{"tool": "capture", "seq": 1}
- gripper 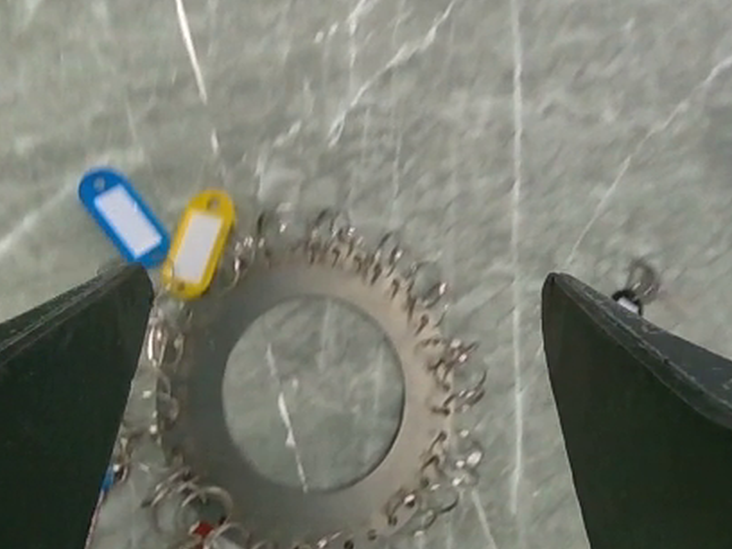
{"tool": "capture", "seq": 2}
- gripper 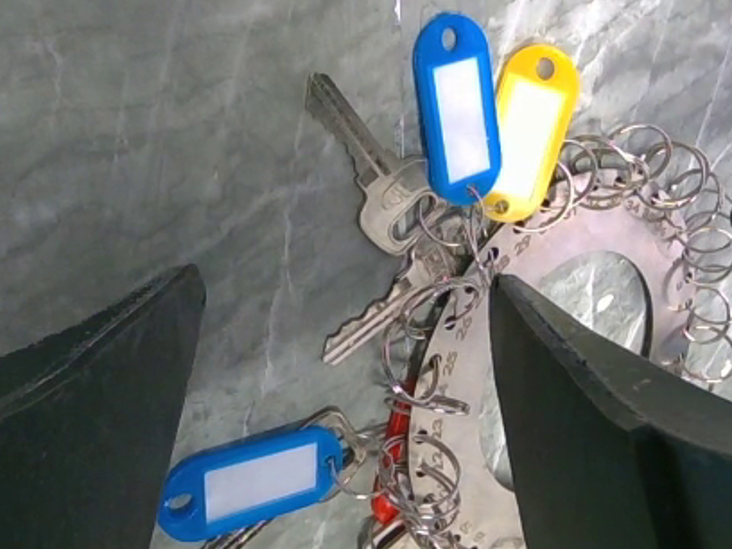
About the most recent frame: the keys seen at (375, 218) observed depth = 6.9 in
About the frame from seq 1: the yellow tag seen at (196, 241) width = 0.9 in
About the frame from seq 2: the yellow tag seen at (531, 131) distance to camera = 7.5 in
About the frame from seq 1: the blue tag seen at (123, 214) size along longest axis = 1.9 in
